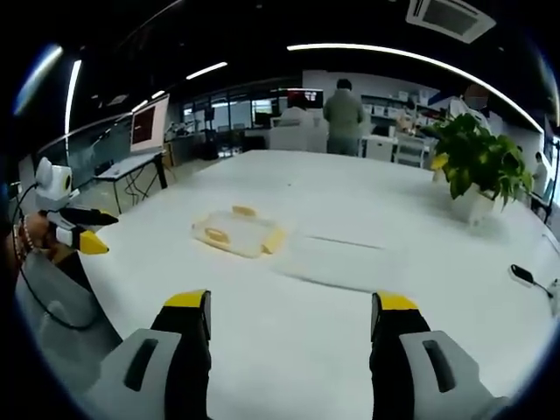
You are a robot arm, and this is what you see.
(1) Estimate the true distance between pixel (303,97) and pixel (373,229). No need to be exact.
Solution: 324 cm
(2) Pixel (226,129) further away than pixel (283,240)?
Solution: yes
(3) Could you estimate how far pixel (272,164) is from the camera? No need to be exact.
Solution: 85 cm
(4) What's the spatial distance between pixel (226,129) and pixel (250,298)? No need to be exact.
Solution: 533 cm
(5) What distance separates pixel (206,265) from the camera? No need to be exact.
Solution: 28 cm
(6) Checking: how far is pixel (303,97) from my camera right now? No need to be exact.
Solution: 283 cm
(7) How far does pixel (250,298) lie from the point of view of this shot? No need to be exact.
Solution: 23 cm
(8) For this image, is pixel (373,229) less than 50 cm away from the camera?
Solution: yes
